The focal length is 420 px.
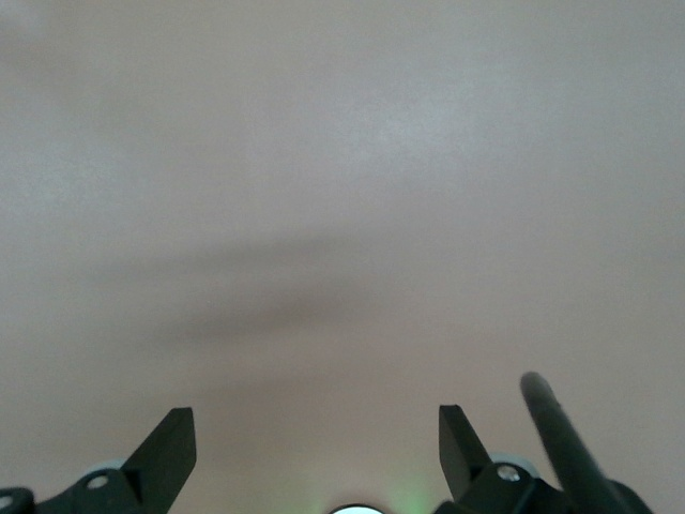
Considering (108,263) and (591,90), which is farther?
(108,263)

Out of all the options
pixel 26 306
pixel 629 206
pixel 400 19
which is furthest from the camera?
pixel 26 306

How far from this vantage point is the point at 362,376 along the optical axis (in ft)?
2.189

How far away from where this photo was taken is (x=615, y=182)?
605 mm

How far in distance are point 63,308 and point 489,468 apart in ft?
2.402

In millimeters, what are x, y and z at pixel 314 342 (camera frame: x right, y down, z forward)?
(-49, 132, 658)

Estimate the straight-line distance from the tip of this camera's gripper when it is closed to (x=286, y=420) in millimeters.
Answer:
567

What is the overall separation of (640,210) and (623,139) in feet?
0.356

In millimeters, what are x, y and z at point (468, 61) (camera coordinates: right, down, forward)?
(173, -276, 577)

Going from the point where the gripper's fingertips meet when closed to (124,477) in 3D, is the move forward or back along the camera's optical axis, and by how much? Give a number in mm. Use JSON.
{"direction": "back", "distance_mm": 56}

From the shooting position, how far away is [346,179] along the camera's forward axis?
24.03 inches

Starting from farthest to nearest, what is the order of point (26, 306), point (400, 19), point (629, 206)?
point (26, 306) > point (629, 206) > point (400, 19)

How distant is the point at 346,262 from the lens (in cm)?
63.3

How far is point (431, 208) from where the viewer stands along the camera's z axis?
2.021 feet

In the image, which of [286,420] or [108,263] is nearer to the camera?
[108,263]

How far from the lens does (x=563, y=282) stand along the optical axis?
634mm

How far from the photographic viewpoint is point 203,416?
0.685 metres

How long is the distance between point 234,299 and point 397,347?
0.267m

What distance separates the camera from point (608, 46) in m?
0.571

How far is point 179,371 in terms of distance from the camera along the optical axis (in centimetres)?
67.1

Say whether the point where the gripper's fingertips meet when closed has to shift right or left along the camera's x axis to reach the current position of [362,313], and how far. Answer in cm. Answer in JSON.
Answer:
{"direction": "right", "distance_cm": 3.8}

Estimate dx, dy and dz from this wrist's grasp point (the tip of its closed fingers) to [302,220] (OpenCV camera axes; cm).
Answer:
(-5.3, -11.8, 45.8)

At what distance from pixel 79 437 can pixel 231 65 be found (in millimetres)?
654

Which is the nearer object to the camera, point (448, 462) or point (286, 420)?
point (448, 462)

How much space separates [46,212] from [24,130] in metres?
0.122

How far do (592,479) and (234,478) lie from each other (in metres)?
0.721

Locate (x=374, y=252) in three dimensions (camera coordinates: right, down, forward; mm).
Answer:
(44, -10, 630)
